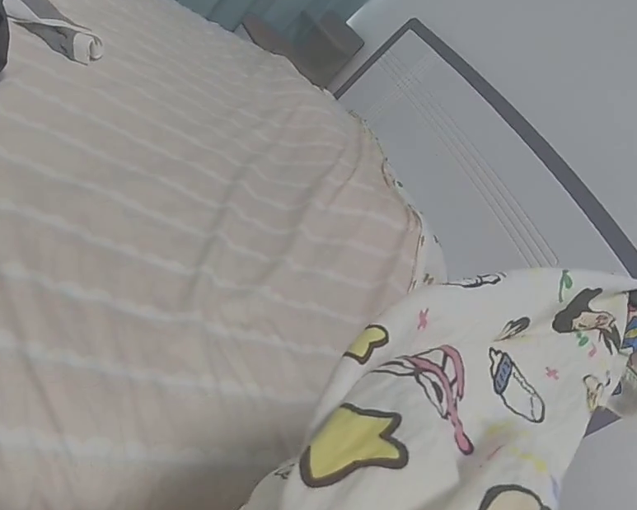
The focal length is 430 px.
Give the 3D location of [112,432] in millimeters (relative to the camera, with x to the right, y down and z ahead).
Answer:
(-168, 136, 301)

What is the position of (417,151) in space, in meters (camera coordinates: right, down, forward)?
(0.297, -0.322, 1.296)

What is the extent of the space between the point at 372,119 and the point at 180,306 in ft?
4.024

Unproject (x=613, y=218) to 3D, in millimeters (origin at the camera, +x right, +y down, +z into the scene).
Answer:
(652, -107, 847)

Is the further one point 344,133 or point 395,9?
point 395,9

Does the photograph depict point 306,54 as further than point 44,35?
Yes

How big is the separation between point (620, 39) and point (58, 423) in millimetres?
1411

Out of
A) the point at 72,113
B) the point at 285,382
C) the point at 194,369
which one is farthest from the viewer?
the point at 72,113

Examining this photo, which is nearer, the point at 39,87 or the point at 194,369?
the point at 194,369

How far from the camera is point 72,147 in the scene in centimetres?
49.6

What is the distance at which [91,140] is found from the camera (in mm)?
531

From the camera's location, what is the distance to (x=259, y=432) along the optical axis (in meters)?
0.395

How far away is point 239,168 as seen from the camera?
76.2 centimetres

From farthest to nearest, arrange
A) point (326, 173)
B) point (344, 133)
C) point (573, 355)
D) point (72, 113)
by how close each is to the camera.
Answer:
point (344, 133)
point (326, 173)
point (72, 113)
point (573, 355)

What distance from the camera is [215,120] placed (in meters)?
0.836

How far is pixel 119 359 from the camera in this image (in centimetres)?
35.0

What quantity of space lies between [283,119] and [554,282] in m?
0.906

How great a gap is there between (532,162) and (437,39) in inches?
25.61

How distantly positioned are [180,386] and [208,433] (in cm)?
5.1

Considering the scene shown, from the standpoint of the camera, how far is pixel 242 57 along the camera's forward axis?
122.7 centimetres

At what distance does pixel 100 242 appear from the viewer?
430mm

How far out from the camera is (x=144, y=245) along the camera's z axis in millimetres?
471

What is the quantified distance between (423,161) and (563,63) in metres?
0.488
